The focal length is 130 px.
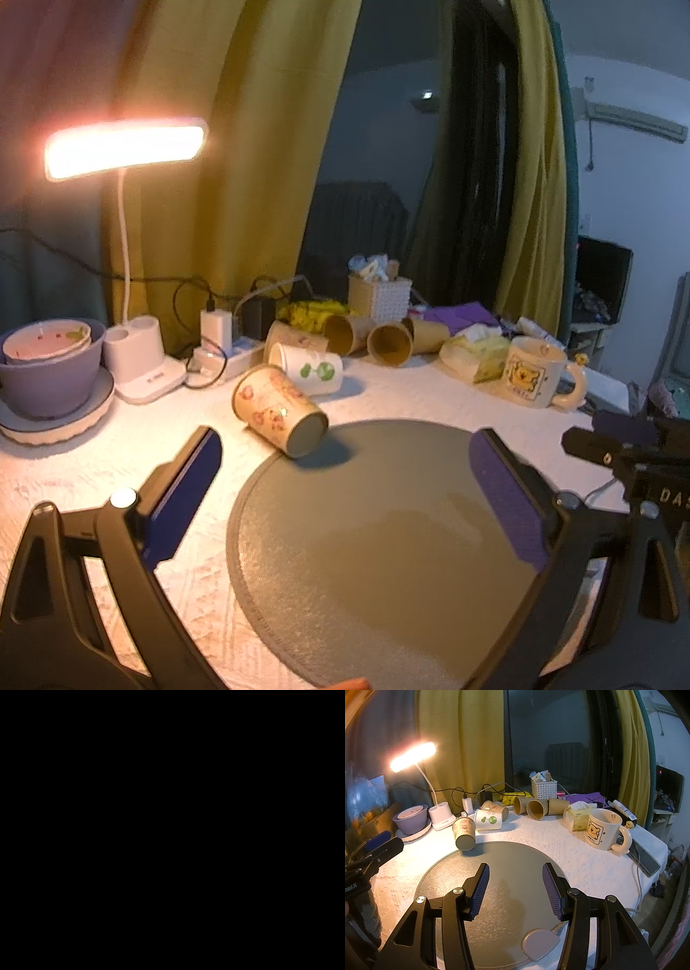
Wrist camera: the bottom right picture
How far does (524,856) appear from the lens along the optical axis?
0.31m

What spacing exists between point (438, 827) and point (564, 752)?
2.884 ft

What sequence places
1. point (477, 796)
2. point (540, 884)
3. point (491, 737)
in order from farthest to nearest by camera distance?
point (477, 796)
point (491, 737)
point (540, 884)

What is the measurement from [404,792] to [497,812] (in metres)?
0.46

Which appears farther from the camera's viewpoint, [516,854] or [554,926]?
[516,854]

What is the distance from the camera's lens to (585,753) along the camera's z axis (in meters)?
0.86

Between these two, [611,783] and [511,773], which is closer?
[511,773]

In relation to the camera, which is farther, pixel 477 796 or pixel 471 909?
pixel 477 796

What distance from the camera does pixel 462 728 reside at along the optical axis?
36.3 cm

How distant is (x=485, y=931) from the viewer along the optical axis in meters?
0.16

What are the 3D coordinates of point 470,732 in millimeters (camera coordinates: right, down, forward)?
(-173, -379, 382)

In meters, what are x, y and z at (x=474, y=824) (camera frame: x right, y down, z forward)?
(-0.122, -0.019, 0.381)

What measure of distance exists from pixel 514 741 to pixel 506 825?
455mm

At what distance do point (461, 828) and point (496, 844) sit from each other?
0.10m

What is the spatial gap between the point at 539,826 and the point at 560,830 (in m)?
0.07

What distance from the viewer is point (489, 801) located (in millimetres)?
491

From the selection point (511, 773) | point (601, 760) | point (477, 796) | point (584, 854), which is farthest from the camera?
point (601, 760)

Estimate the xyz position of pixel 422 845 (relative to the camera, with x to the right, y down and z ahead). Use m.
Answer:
(-0.319, 0.048, 0.369)

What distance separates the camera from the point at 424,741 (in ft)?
1.04

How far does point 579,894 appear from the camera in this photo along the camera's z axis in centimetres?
7.0

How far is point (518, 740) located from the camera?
0.58m

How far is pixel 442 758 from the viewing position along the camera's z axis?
40.5 centimetres

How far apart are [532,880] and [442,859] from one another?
235mm
